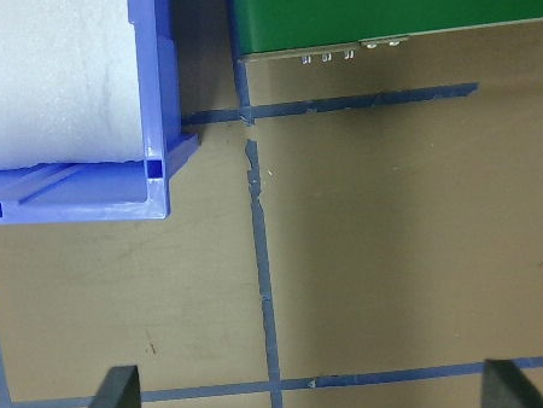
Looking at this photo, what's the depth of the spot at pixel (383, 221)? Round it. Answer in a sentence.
The spot at pixel (383, 221) is at a depth of 18 in.
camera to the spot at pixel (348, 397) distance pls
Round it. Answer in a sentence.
Judging by eye, the spot at pixel (348, 397) is 20 in from the camera.
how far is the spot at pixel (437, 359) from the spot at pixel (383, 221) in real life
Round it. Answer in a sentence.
The spot at pixel (383, 221) and the spot at pixel (437, 359) sit about 5 in from each other.
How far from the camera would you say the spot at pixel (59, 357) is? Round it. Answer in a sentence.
The estimated depth of the spot at pixel (59, 357) from the camera is 19 in.
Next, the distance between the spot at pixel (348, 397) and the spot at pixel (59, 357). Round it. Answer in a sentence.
A string stretched from the spot at pixel (348, 397) to the spot at pixel (59, 357) would measure 10 in.
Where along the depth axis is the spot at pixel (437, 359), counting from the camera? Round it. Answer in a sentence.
In camera coordinates, the spot at pixel (437, 359) has a depth of 19 in.
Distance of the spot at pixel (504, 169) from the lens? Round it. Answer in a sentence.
In camera coordinates, the spot at pixel (504, 169) has a depth of 18 in.
